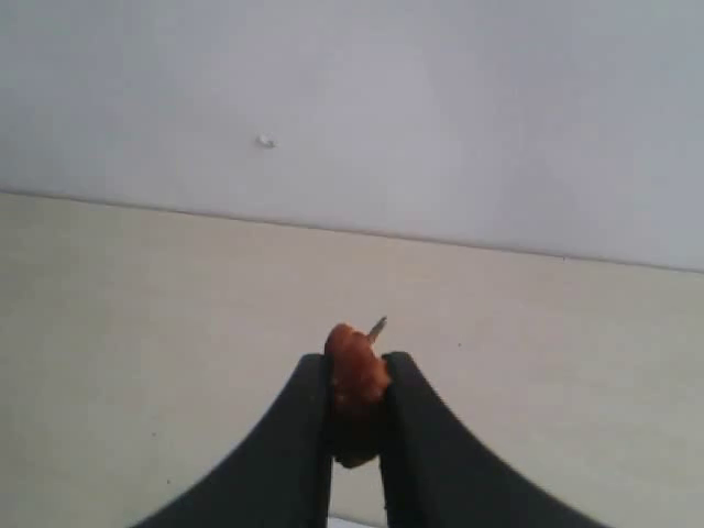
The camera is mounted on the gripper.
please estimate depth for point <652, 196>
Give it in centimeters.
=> It's 37.7 cm away.
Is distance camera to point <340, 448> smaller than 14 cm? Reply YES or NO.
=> YES
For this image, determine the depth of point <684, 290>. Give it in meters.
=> About 0.426 m.
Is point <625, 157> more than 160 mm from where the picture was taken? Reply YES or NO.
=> YES
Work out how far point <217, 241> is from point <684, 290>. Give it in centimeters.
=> Looks like 43.7 cm.
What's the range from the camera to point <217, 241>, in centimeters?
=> It's 58.7 cm away.
